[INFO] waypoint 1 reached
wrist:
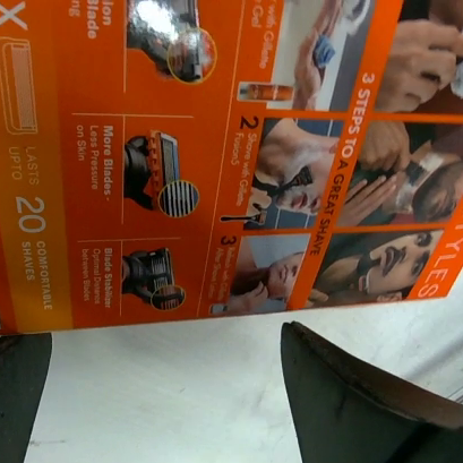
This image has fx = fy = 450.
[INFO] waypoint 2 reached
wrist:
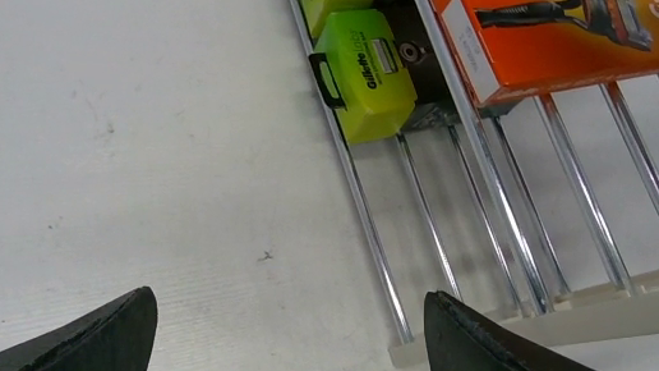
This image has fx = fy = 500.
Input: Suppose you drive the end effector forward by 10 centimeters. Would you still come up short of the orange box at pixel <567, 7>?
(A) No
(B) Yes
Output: B
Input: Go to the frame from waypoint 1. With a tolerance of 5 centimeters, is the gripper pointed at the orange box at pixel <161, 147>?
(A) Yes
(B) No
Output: B
